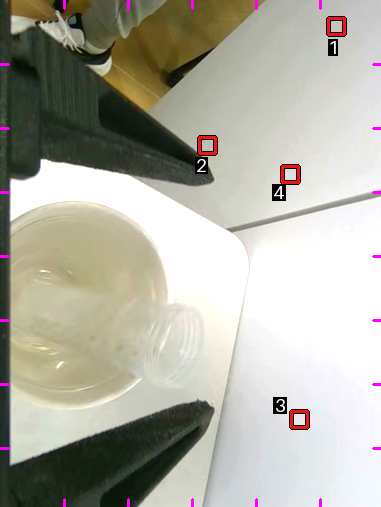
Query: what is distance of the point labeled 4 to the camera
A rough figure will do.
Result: 34 centimetres
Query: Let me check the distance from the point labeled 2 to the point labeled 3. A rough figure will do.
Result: 42 centimetres
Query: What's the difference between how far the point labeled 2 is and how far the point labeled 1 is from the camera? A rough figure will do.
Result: 15 centimetres
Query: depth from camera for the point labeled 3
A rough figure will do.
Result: 24 centimetres
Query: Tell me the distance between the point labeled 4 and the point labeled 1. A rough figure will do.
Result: 19 centimetres
